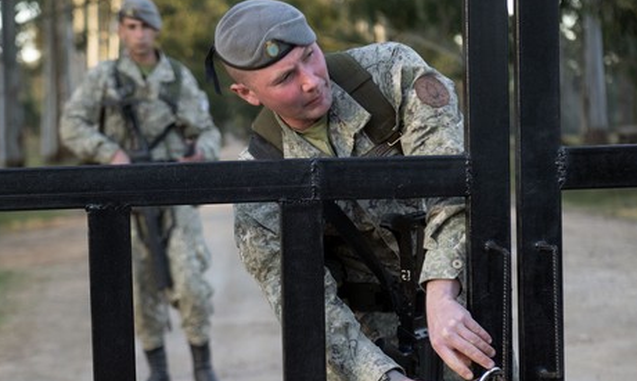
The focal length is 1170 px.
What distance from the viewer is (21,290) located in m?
12.0

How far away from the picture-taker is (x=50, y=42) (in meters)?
38.6

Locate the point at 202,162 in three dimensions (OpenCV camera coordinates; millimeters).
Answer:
(-220, -53, 2220)

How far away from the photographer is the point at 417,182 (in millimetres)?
2211

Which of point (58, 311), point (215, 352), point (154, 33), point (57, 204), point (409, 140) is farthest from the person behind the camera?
point (58, 311)

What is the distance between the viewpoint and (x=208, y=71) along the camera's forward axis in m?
2.70

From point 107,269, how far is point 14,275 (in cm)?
1164

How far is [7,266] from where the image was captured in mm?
14420

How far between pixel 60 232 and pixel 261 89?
17598mm

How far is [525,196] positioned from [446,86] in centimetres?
62

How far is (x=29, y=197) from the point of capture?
2127 millimetres

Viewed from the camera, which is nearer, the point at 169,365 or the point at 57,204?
the point at 57,204

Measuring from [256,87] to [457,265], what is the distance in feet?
2.02

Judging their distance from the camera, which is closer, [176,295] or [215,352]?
[176,295]

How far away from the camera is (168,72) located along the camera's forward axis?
22.8 ft

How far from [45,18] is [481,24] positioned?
3502 centimetres

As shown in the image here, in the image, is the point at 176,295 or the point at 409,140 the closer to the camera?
the point at 409,140

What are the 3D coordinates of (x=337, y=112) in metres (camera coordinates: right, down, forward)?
(0.04, -0.19, 2.81)

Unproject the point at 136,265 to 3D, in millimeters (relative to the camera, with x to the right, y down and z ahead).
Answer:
(-1088, 447, 6935)

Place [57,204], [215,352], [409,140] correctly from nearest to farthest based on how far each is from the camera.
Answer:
[57,204] → [409,140] → [215,352]

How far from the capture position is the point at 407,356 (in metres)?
2.76

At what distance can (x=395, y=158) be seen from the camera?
7.24 feet

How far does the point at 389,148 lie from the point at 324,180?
0.63m
